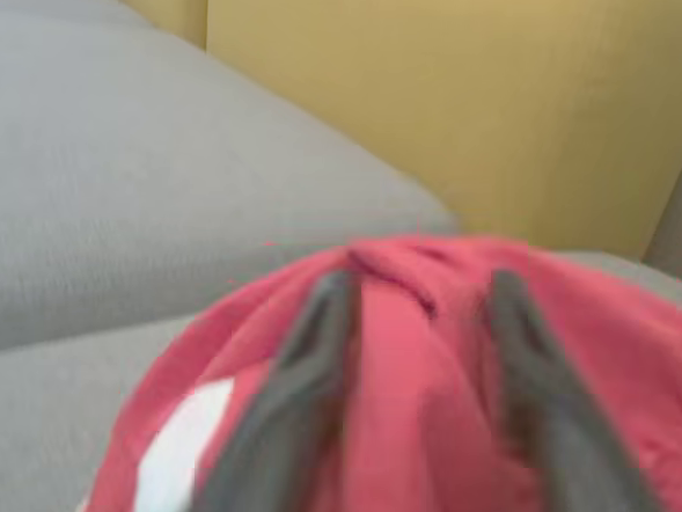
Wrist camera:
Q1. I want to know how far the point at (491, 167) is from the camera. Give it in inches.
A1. Around 26.8 inches.

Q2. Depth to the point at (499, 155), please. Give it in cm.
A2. Around 67.0 centimeters.

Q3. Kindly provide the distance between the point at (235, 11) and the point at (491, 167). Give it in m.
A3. Around 0.856 meters.

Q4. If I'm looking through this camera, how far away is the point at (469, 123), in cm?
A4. Around 70.2 centimeters.

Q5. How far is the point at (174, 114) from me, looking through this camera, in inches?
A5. Around 29.4 inches.

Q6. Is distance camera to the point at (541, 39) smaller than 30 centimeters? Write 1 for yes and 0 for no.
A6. 0

